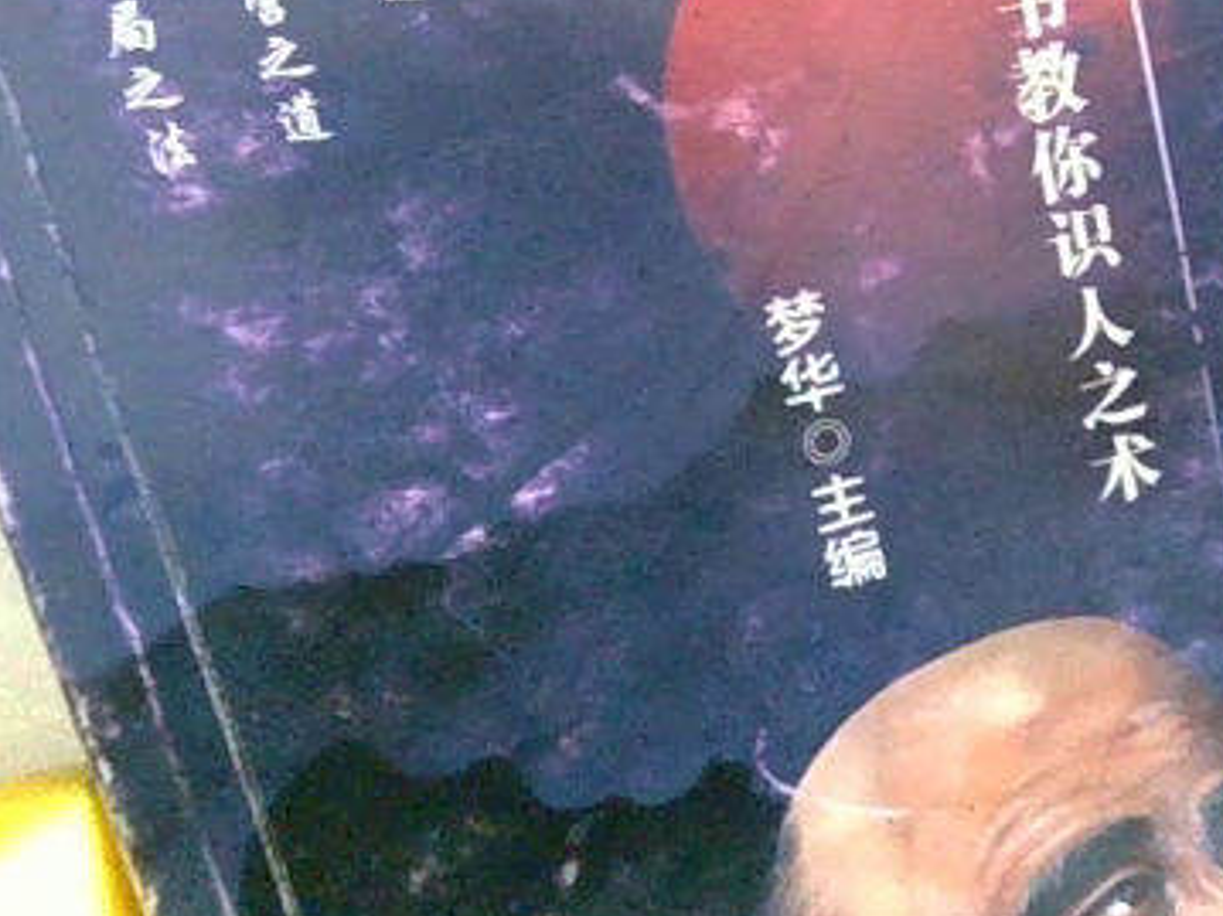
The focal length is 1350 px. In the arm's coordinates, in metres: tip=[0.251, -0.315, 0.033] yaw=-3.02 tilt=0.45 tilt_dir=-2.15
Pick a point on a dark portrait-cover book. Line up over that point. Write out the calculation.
Dark portrait-cover book: pixel (849, 199)
Going straight down, the gripper lands at: (823, 812)
Error right in the picture ≈ 0.001 m
Error up in the picture ≈ 0.044 m
Picture right, in the arm's axes = (cos(yaw), sin(yaw)) = (cos(-3.02), sin(-3.02)) = (-0.993, -0.121)
Picture up, in the arm's axes = (-sin(yaw), cos(yaw)) = (0.121, -0.993)
Move = error right * picture right + error up * picture up = 0.001 * (-0.993, -0.121) + 0.044 * (0.121, -0.993) = (0.004, -0.044) m
New position = tip + move = (0.251, -0.315) + (0.004, -0.044) = (0.255, -0.359) m
Length of the move = sqrt(0.004^2 + (-0.044)^2) = 0.044 m
Lined up already (within 0.02 m)? 0.044 >= 0.02, so no
